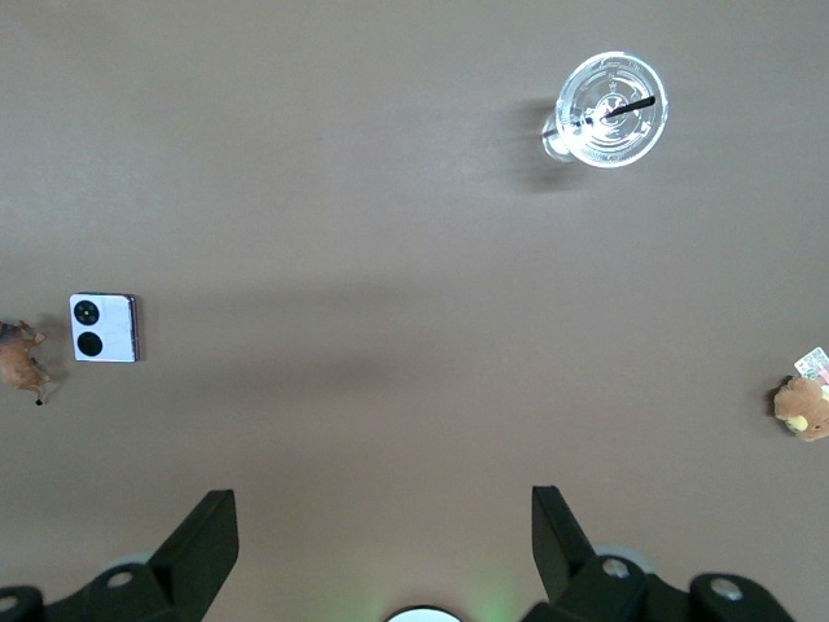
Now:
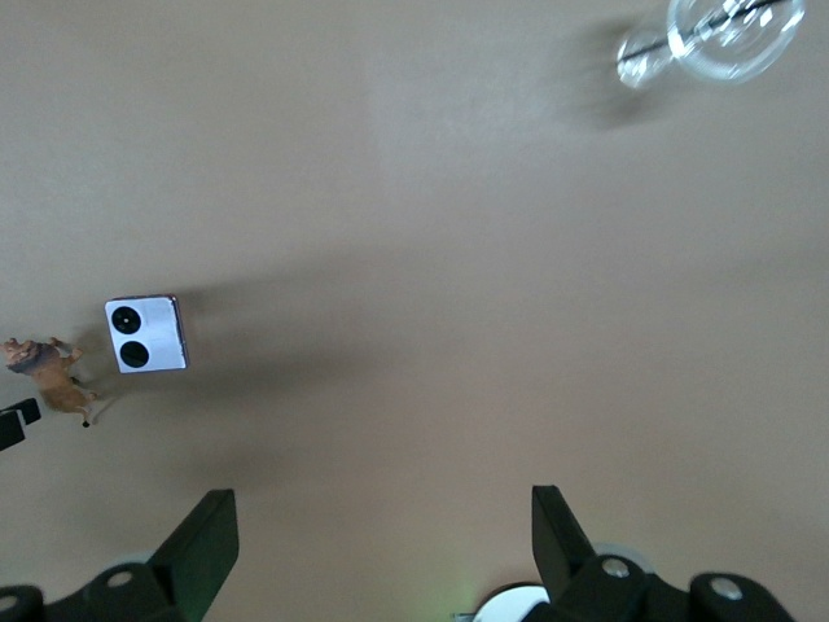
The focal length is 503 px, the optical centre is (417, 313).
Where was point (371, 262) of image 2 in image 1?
[309, 286]
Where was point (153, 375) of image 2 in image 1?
[104, 365]
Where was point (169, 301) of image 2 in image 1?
[127, 300]
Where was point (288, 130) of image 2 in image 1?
[248, 163]
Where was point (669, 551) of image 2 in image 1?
hidden
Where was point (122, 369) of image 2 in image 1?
[77, 356]
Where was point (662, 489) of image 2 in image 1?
hidden
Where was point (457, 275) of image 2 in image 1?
[386, 307]
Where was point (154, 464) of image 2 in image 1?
[96, 448]
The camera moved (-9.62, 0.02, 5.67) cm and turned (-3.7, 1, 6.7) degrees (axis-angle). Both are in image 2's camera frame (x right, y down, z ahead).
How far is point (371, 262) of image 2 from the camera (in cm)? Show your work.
Same point in image 1: (309, 286)
Lens distortion: small
Corrected for the turn = (309, 286) rotated by (3.7, -1, -6.7) degrees = (295, 267)
Shift in x = 295 - 371 = -76 px
Pixels from centre = 295 - 417 = -122 px
Depth = (focal length * move right - pixels from centre * move ahead) / shift = (503 * (-9.62) - (-122) * 5.67) / (-76) = (-4838.86 - (-691.74)) / (-76) = -4147.12 / (-76) = 54.6 cm
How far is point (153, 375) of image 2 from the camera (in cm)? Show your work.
Same point in image 1: (104, 365)
Lens distortion: small
Corrected for the turn = (104, 365) rotated by (3.7, -1, -6.7) degrees = (100, 370)
Shift in x = 100 - 153 = -53 px
Pixels from centre = 100 - 417 = -317 px
Depth = (focal length * move right - pixels from centre * move ahead) / shift = (503 * (-9.62) - (-317) * 5.67) / (-53) = (-4838.86 - (-1797.39)) / (-53) = -3041.47 / (-53) = 57.4 cm
